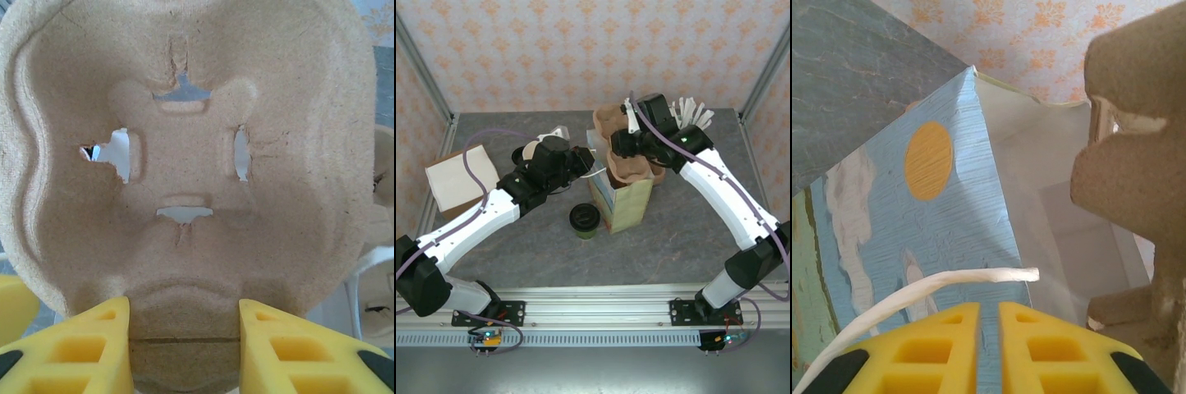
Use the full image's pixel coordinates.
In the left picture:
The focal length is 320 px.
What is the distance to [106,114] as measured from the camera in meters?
0.111

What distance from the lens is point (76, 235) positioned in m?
0.099

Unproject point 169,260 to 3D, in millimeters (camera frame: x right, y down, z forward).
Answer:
(-8, 19, 98)

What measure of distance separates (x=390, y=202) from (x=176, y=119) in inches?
11.25

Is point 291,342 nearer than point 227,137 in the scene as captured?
Yes

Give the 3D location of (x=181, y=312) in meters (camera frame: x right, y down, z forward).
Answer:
(-0.004, 0.032, 0.089)

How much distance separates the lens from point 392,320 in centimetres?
27.9

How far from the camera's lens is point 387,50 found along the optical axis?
44.9 centimetres

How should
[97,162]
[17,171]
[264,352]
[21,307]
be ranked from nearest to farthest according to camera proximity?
1. [264,352]
2. [17,171]
3. [97,162]
4. [21,307]

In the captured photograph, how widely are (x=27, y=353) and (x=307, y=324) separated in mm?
61

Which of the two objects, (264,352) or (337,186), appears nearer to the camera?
(264,352)

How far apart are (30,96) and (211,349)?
0.277 feet

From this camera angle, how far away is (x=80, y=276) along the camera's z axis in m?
0.095

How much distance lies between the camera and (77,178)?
0.323ft

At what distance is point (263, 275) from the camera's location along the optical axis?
0.307ft

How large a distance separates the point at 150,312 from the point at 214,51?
0.254 ft

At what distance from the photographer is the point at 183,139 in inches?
4.66
